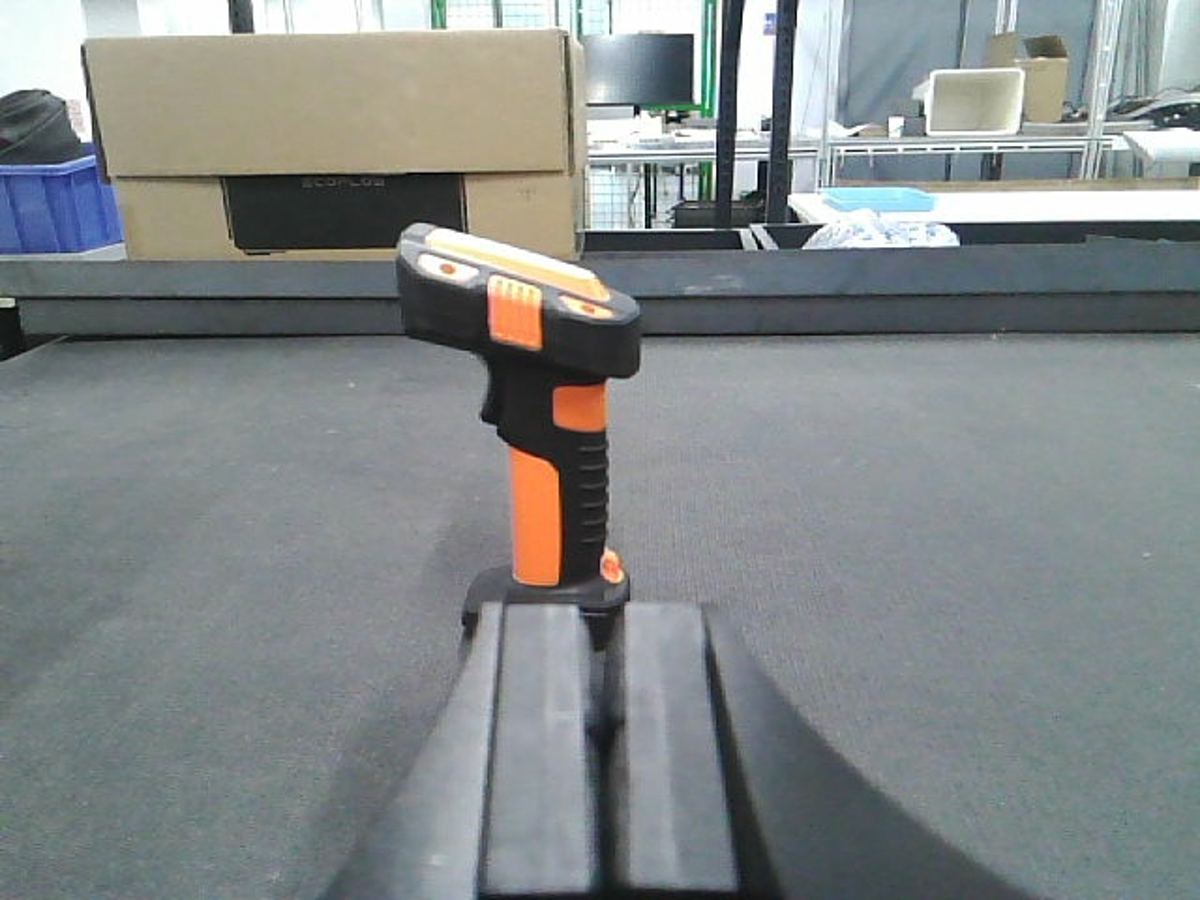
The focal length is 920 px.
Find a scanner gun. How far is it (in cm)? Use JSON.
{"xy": [535, 422], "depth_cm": 39.3}
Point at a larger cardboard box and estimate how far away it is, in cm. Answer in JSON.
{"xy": [340, 141], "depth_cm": 94.8}
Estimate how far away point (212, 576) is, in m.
0.49
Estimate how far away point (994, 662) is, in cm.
40.6
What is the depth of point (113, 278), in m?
0.98
